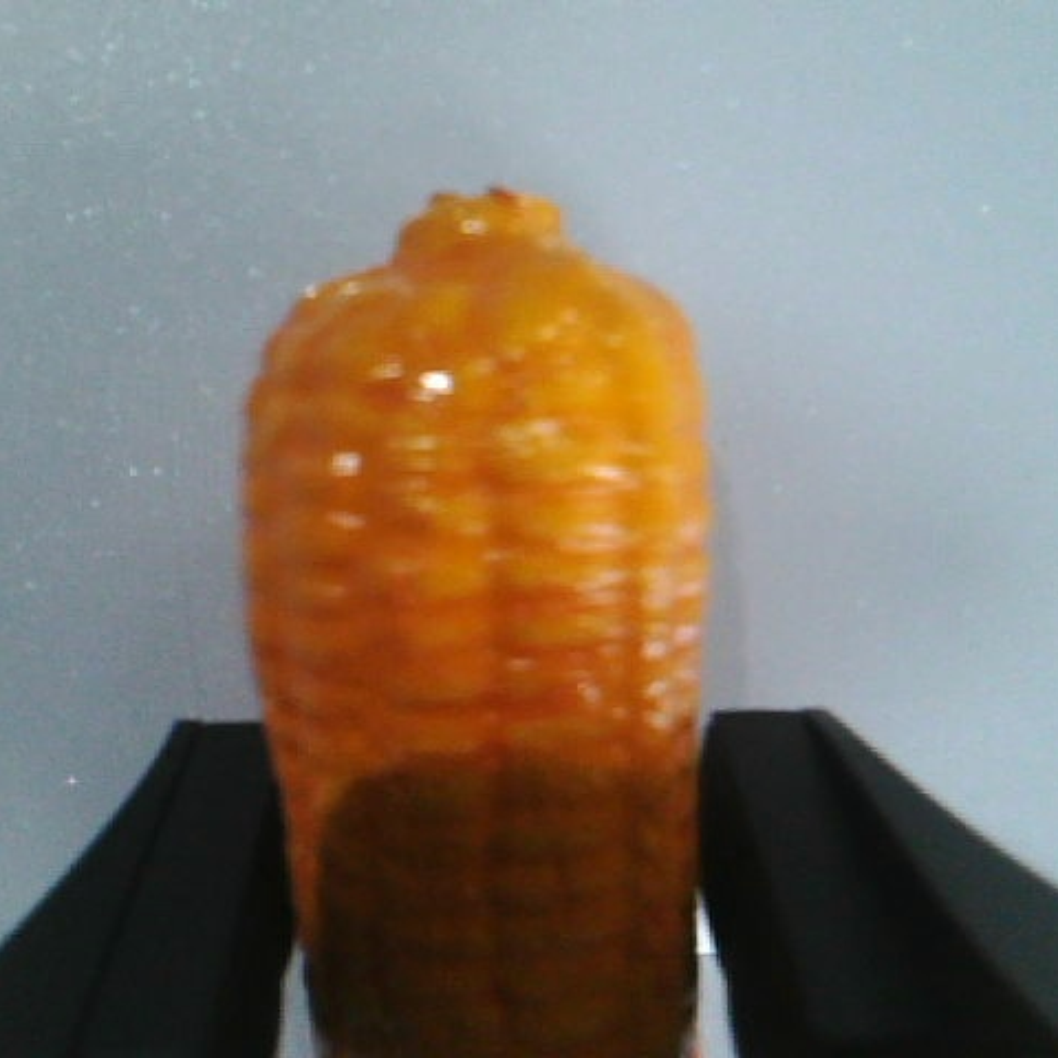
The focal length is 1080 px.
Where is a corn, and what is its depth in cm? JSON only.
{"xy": [477, 516], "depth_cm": 8.2}
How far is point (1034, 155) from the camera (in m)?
0.130
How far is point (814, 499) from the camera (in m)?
0.133
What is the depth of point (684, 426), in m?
0.091
